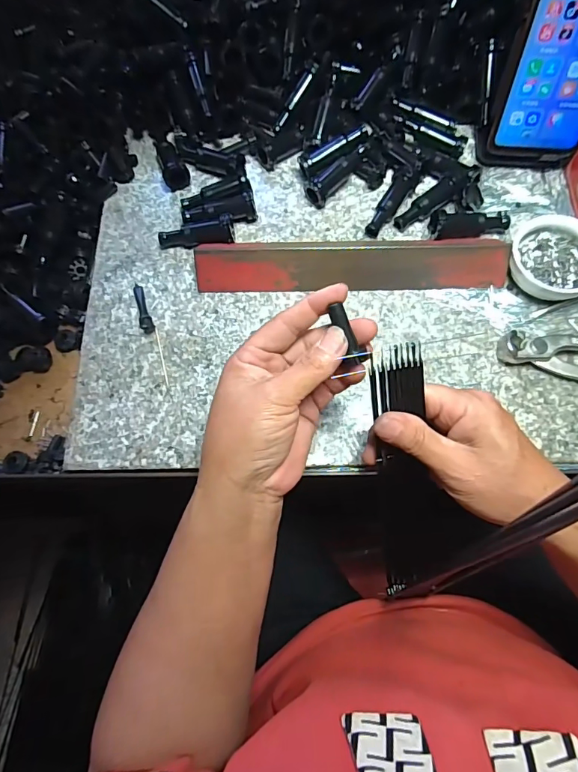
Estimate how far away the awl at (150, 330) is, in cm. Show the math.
Edge pixels: (134, 286), (168, 388)
Actual span: about 9.0 cm
Span in pixels = sqrt((168 - 134)^2 + (388 - 286)^2) = 108 px
Focal length: about 440 px
Depth = focal length * actual span / span in pixels = 440 * 9.0 / 108 = 36.7 cm
